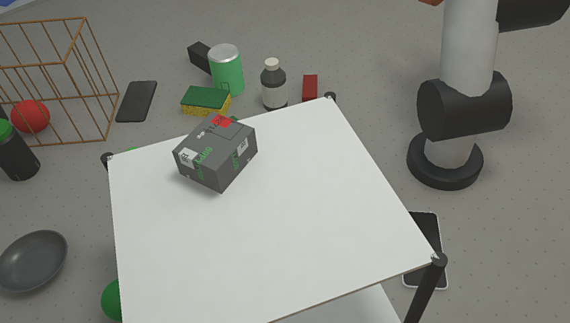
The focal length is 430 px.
(1) Tell me which of the block near (309, 87) and the bowl near (32, 260) sits nearer to the lens.
Solution: The bowl
(2) How far is the phone near (136, 101) from where the picture was taken? A rough figure will do. Don't use digits.
Solution: One hundred four centimetres
(3) I need to know: is the spot at pixel (526, 23) over 100 centimetres from the camera?
Solution: No
(4) Estimate depth: the bottle near (273, 85). A rough figure will do. Don't use digits.
Solution: Ninety-four centimetres
(5) Find the distance between the spot at pixel (350, 171) and the camera. A rough figure will do. Don't use digits.
Solution: Fifty-six centimetres
